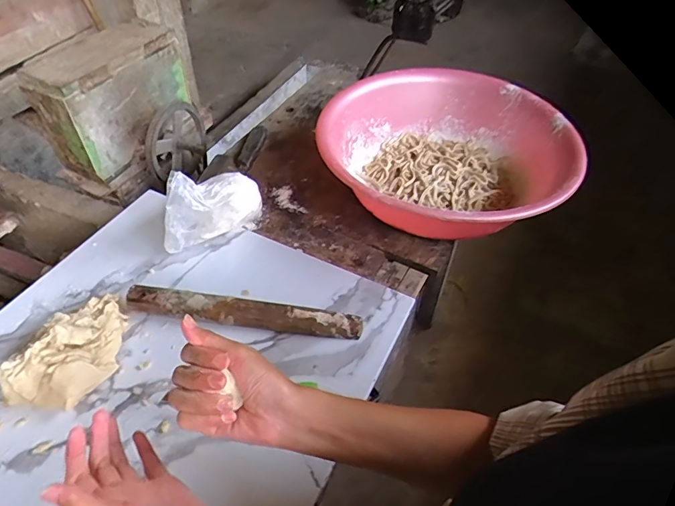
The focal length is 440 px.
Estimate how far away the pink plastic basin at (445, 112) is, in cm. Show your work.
Edges: (320, 153), (587, 153)
Actual size ~ 45.8 cm
Apparent size = 587 - 320 = 267 px
Depth = focal length * actual size / apparent size = 440 * 45.8 / 267 = 75.5 cm
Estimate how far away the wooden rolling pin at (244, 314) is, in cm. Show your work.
Edges: (126, 296), (363, 329)
Actual size ~ 31.7 cm
Apparent size = sqrt((363 - 126)**2 + (329 - 296)**2) = 239 px
Depth = focal length * actual size / apparent size = 440 * 31.7 / 239 = 58.4 cm
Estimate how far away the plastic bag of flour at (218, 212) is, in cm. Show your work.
Edges: (164, 212), (261, 212)
Actual size ~ 14.5 cm
Apparent size = 261 - 164 = 97 px
Depth = focal length * actual size / apparent size = 440 * 14.5 / 97 = 65.8 cm
